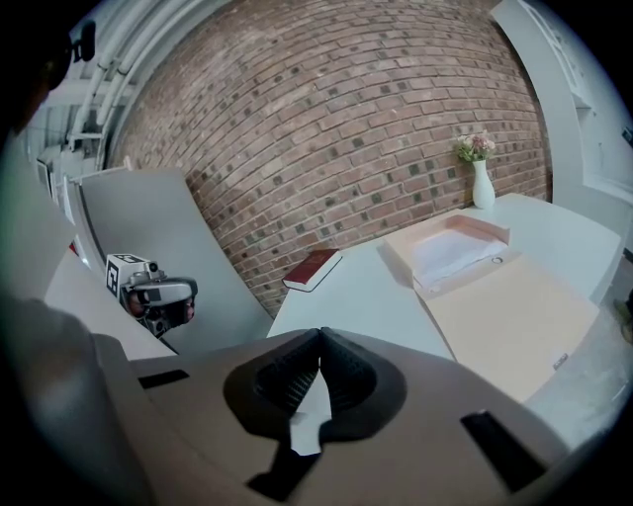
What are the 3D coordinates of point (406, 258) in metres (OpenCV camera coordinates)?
(0.226, 0.008, 0.364)

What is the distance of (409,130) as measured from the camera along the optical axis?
1.496 feet

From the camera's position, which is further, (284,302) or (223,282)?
(223,282)

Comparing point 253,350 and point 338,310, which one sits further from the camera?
point 338,310

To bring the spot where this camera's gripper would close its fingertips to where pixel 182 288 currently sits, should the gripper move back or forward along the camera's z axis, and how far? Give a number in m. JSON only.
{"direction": "forward", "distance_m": 0.084}

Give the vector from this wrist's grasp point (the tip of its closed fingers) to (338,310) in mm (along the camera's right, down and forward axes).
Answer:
(59, 100, 293)

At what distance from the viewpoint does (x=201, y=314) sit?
51.7cm

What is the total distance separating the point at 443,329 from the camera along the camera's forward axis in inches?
8.53

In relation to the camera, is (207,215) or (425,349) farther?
(207,215)

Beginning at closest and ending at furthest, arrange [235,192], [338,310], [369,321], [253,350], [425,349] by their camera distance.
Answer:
[253,350] → [425,349] → [369,321] → [338,310] → [235,192]

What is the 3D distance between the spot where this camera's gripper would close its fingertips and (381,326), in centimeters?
26.2

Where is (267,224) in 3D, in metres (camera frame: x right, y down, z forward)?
(-0.262, -0.153, 0.719)

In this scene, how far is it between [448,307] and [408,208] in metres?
0.498

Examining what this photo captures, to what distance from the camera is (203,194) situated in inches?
26.68

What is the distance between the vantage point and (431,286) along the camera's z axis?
0.309 meters

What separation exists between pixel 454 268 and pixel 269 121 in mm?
855

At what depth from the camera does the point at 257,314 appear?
2.725 ft

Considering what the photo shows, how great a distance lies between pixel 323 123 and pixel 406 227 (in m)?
0.560

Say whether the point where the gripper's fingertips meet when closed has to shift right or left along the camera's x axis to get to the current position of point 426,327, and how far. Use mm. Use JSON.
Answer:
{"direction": "right", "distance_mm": 219}

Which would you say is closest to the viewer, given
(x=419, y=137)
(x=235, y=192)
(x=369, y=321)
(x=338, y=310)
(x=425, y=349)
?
(x=425, y=349)

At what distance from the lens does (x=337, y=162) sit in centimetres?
55.8

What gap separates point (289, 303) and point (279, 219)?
0.401 metres

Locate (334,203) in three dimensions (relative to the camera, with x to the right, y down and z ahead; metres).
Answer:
(0.065, -0.230, 0.636)

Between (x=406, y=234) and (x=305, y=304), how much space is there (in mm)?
412

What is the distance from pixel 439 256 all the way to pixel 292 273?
53.2 cm

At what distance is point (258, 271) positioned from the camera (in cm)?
85.6

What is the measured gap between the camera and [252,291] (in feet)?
3.064
